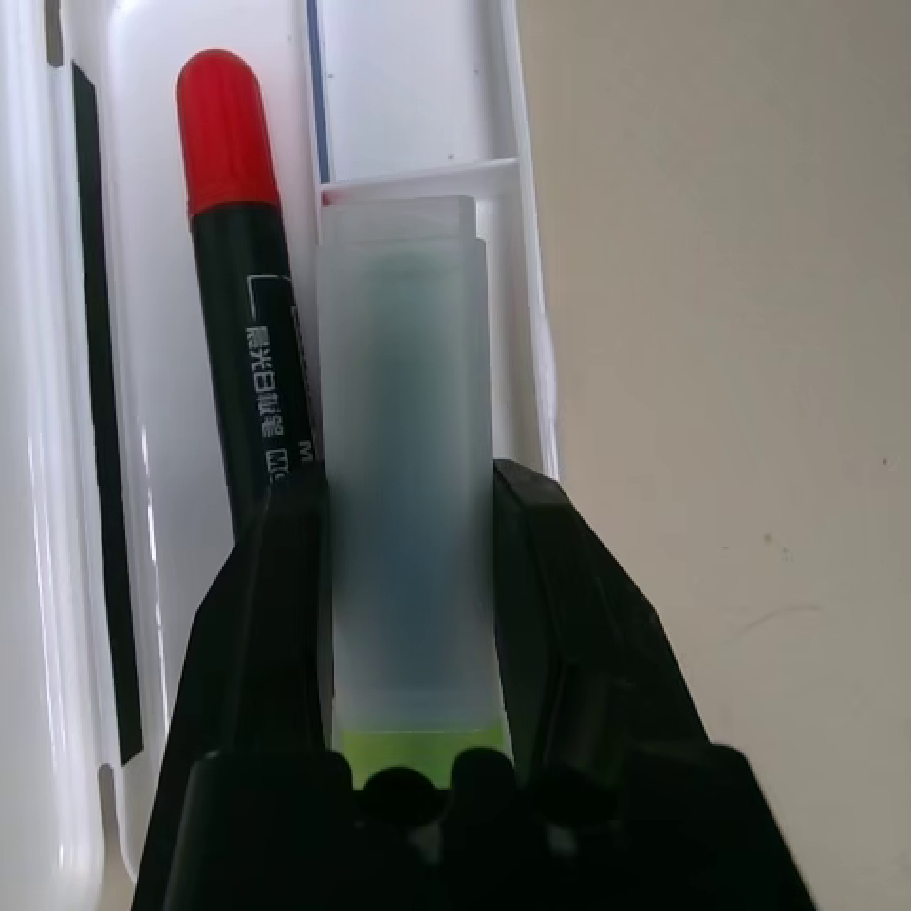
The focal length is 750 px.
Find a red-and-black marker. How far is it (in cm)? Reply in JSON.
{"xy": [259, 371], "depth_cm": 13.6}
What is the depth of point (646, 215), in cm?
14.2
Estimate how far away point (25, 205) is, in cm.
14.0
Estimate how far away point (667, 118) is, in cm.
14.2
